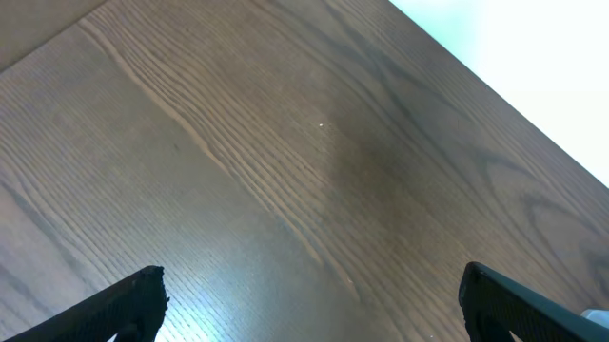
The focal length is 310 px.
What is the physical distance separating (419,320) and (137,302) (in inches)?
14.40

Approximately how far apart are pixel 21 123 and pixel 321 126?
36.8 centimetres

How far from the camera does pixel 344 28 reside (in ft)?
1.469

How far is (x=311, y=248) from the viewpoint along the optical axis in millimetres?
372

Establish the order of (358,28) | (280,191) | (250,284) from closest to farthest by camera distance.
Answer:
1. (250,284)
2. (280,191)
3. (358,28)

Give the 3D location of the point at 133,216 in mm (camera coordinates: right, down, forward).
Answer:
(-203, 52, 360)

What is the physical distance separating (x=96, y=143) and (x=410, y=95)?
41.4 cm

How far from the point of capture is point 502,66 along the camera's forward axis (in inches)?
15.88

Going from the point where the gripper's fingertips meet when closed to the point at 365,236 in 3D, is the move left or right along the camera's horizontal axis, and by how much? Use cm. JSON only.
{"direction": "right", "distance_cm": 7.4}

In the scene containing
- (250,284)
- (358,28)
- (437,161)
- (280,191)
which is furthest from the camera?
(358,28)

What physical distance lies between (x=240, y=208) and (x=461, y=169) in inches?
11.63

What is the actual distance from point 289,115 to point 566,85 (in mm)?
334

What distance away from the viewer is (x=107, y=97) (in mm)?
390

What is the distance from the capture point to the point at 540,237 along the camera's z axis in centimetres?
40.5

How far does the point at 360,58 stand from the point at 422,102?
107 millimetres

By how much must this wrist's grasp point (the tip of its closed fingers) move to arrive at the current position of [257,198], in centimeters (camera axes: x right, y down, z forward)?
(-5.9, -0.1, 28.5)

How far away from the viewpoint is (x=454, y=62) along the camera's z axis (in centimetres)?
45.1

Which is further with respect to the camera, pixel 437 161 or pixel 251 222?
pixel 437 161

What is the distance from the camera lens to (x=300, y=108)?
1.354 feet

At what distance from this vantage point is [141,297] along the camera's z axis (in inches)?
3.24

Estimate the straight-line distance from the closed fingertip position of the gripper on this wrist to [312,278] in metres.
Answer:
0.285

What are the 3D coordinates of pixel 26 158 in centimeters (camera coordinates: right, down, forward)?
(-33.3, -1.6, 36.3)

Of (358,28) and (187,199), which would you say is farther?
(358,28)

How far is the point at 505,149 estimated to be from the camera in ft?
1.406

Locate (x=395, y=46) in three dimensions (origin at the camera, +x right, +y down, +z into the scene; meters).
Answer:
(0.130, -0.184, 0.449)

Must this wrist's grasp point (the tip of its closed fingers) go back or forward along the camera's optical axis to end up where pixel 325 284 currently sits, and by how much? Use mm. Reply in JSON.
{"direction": "forward", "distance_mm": 269}
